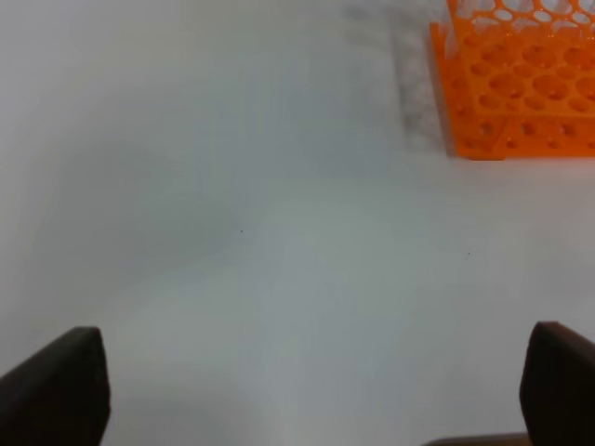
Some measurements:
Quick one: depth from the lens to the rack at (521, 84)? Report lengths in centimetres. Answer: 44.3
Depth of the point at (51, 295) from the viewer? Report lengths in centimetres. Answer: 36.5
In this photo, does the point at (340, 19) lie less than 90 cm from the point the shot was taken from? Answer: yes
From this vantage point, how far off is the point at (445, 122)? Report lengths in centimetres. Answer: 48.6
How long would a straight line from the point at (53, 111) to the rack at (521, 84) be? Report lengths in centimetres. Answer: 36.8
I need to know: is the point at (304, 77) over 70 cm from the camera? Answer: no
